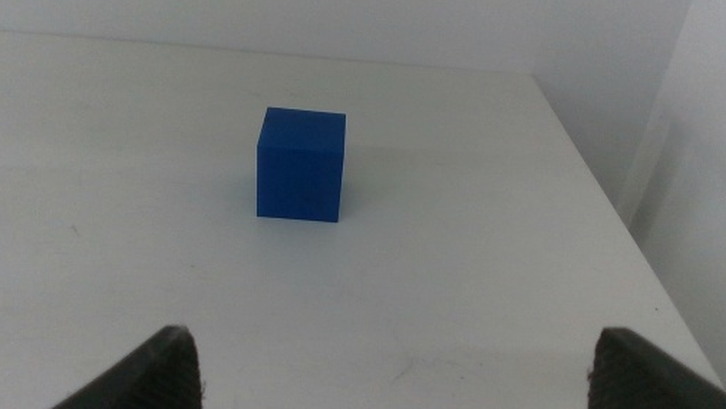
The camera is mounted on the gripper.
Prompt: How far does the surface at (719,340) lie from the point of view of this shot?
Options: 82.9 cm | 54.7 cm | 125.6 cm | 190.2 cm
Response: 54.7 cm

Prompt: Which of the surface at (5,316) and the surface at (663,108) is at the greater distance from the camera?
Options: the surface at (5,316) | the surface at (663,108)
Response: the surface at (663,108)

Prompt: Compute the depth of the surface at (23,114) in camera coordinates.
Options: 45.9 cm | 24.4 cm
Response: 45.9 cm

Prompt: Is the surface at (533,284) more distant from the camera than 60 cm?
Options: Yes | No
Response: No

